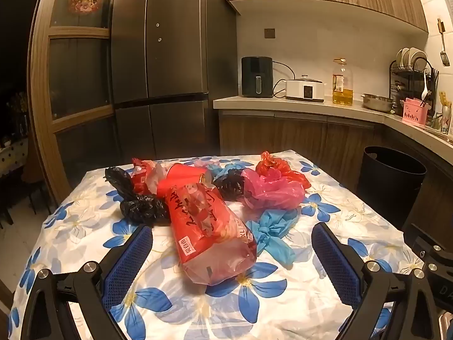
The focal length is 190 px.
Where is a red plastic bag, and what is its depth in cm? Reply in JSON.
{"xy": [269, 161], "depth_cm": 42.6}
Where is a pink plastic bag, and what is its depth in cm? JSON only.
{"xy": [271, 191], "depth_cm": 30.9}
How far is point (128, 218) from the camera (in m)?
0.314
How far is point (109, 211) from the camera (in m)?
0.339
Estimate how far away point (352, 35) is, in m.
1.037
